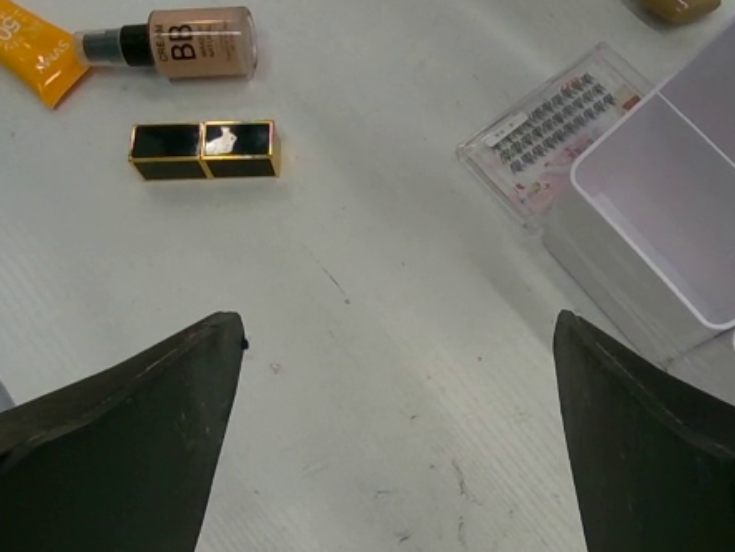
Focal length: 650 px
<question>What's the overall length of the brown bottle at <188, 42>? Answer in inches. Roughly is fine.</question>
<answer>4 inches</answer>
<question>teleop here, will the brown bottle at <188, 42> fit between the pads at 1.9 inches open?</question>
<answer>Yes</answer>
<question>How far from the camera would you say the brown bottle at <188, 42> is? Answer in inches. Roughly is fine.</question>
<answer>14 inches</answer>
